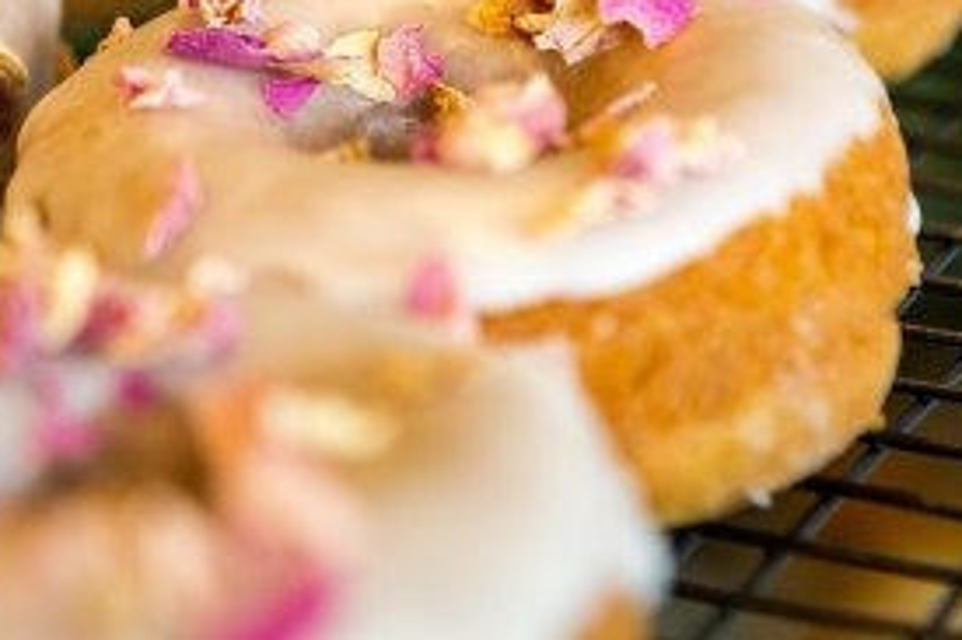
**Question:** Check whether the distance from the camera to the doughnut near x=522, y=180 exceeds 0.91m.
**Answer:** No.

